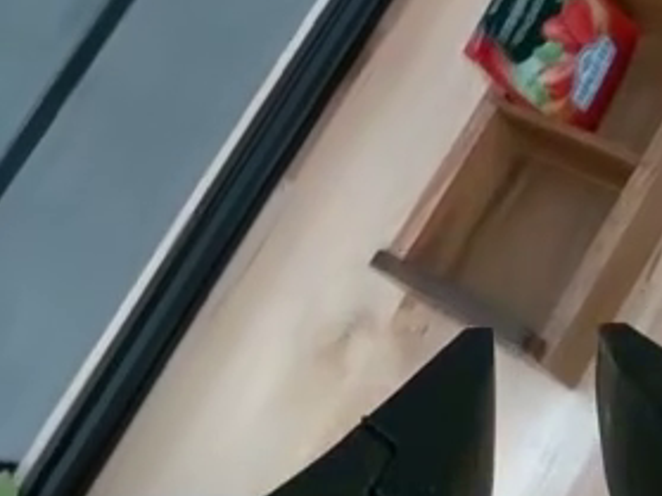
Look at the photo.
the spot at 188,240 camera range ... 15.3 inches.
range to the spot at 463,39 ... 14.8 inches.
nearest to cam (the spot at 255,29|the spot at 390,290) ... The spot at 390,290.
3D dist the spot at 32,117 to the spot at 91,471 ... 67.1 inches.
the spot at 32,117 vs the spot at 262,392 nearer ... The spot at 262,392.
